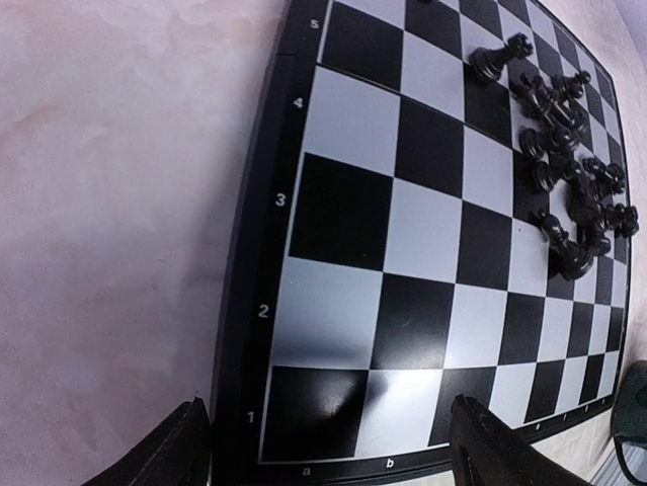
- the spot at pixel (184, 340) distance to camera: 4.1 inches
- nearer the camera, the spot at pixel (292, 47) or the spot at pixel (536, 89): the spot at pixel (292, 47)
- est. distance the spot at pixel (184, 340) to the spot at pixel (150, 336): 0.4 inches
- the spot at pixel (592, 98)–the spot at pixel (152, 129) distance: 10.8 inches
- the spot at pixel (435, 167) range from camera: 4.9 inches
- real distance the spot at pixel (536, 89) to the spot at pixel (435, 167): 3.2 inches
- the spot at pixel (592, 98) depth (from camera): 7.6 inches
